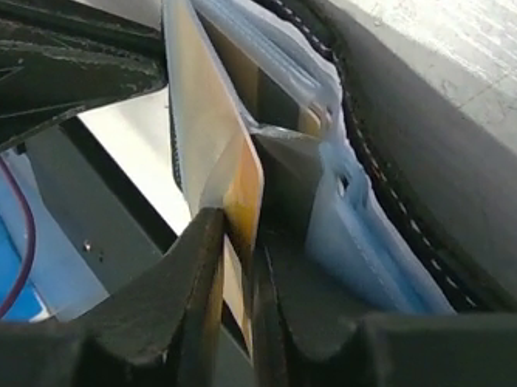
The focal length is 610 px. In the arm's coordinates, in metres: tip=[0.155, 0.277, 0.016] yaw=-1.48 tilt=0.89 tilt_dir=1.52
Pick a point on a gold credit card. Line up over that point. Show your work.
Gold credit card: at (222, 172)
Going straight down, the gripper lands at: (283, 190)
Error right in the image ~ -0.007 m
Error up in the image ~ 0.011 m
Image right, in the arm's axes = (cos(yaw), sin(yaw)) = (cos(-1.48), sin(-1.48)) = (0.091, -0.996)
Image up, in the arm's axes = (-sin(yaw), cos(yaw)) = (0.996, 0.091)
Move = error right * image right + error up * image up = -0.007 * (0.091, -0.996) + 0.011 * (0.996, 0.091) = (0.010, 0.008) m
New position = tip + move = (0.155, 0.277) + (0.010, 0.008) = (0.165, 0.285) m
Distance to move = sqrt(0.010**2 + 0.008**2) = 0.013 m
Lined up to begin with (within 0.02 m)? 0.013 < 0.02, so yes
